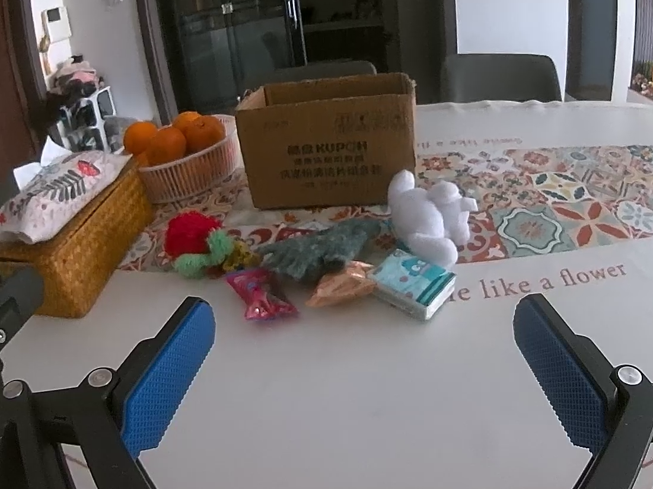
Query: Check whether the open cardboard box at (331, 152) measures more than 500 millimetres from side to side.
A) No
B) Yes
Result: A) No
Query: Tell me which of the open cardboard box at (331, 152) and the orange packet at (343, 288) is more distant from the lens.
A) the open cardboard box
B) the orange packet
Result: A) the open cardboard box
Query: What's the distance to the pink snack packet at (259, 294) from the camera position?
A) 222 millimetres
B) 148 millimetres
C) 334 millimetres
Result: C) 334 millimetres
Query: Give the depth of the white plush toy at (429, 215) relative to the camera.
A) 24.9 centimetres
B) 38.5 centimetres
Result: B) 38.5 centimetres
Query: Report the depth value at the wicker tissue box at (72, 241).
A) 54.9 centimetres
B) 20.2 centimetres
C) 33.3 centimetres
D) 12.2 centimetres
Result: C) 33.3 centimetres
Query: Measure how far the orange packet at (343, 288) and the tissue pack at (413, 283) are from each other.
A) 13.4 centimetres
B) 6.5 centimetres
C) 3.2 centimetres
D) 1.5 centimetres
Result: B) 6.5 centimetres
